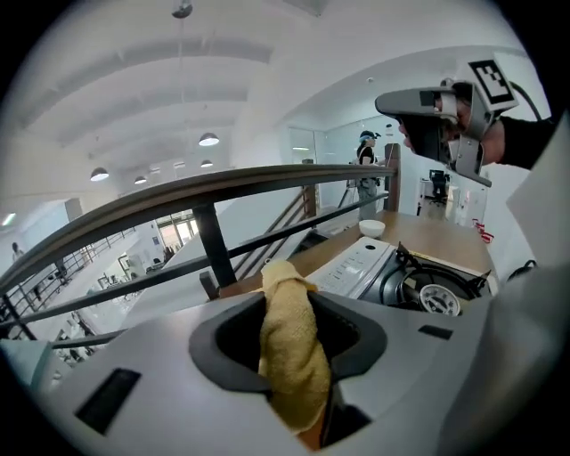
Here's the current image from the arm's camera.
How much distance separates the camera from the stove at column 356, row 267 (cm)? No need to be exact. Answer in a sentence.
The stove at column 356, row 267 sits about 22 centimetres away.
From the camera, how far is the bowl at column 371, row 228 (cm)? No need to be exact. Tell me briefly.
Looks like 45 centimetres.
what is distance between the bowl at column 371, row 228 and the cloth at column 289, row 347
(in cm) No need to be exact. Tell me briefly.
Roughly 51 centimetres.
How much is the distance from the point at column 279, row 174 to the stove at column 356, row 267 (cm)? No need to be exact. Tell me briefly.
roughly 34 centimetres
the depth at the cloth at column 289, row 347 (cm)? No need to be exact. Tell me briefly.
Roughly 6 centimetres.
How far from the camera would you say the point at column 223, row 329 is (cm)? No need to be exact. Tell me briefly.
Around 5 centimetres.
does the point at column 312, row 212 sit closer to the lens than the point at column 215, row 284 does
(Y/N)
N.
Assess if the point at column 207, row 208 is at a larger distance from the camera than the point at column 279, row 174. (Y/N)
N.
